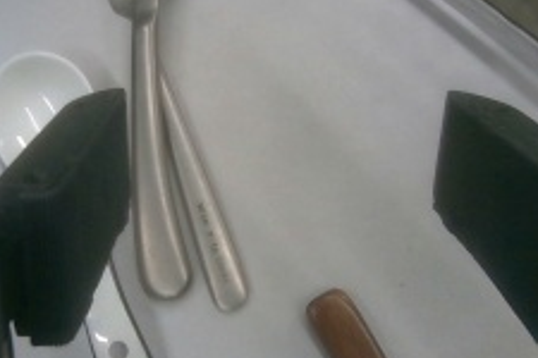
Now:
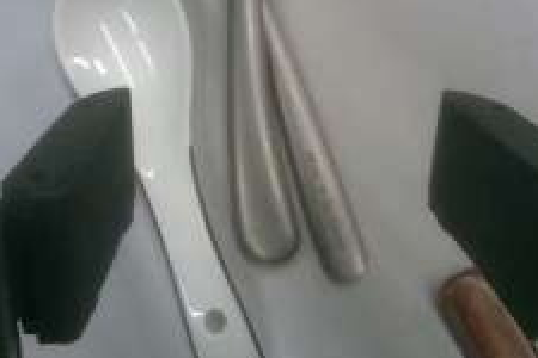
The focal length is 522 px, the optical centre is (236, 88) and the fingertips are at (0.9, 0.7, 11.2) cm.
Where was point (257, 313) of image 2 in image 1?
[156, 343]
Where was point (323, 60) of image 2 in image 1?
[213, 126]
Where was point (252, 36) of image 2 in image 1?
[152, 111]
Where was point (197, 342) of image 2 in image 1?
out of view
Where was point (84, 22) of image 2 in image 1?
[12, 107]
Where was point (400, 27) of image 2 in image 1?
[276, 94]
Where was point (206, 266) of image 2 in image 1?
[111, 305]
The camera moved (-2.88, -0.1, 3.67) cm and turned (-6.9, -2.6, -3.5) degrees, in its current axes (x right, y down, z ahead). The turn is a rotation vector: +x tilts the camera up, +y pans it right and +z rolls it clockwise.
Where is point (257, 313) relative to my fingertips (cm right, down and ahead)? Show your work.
In image 1: (156, 343)
Lens distortion: small
Corrected for the turn = (156, 343) rotated by (6.9, 2.6, 3.5) degrees = (171, 264)
Parallax in x = 171 - 257 = -86 px
Pixels from centre = 171 - 236 = -65 px
Depth = (focal length * move right - pixels from centre * move ahead) / parallax = (522 * (-2.88) - (-65) * 3.67) / (-86) = (-1503.36 - (-238.55)) / (-86) = -1264.81 / (-86) = 14.7 cm
Right of the camera = (x - centre x) * depth / focal length = (257 - 236) * 14.7 / 522 = 0.6 cm
Down from the camera = (y - centre y) * depth / focal length = (313 - 88) * 14.7 / 522 = 6.3 cm
From the fingertips = (right, down, depth) - fingertips = (0.6, 6.3, 14.7) - (0.9, 0.7, 11.2) = (-0.3, 5.6, 3.5) cm
If I closed now, would that point be between the fingertips? no
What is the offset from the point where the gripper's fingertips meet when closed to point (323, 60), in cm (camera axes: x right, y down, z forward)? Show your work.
In image 1: (213, 126)
Lens distortion: small
Corrected for the turn = (213, 126) rotated by (6.9, 2.6, 3.5) degrees = (236, 62)
Parallax in x = 236 - 323 = -87 px
Pixels from centre = 236 - 236 = 0 px
Depth = (focal length * move right - pixels from centre * move ahead) / parallax = (522 * (-2.88) - 0 * 3.67) / (-87) = (-1503.36 - 0) / (-87) = -1503.36 / (-87) = 17.3 cm
Right of the camera = (x - centre x) * depth / focal length = (323 - 236) * 17.3 / 522 = 2.9 cm
Down from the camera = (y - centre y) * depth / focal length = (60 - 88) * 17.3 / 522 = -0.9 cm
From the fingertips = (right, down, depth) - fingertips = (2.9, -0.9, 17.3) - (0.9, 0.7, 11.2) = (2.0, -1.6, 6.1) cm
If I closed now, would that point be between the fingertips? no
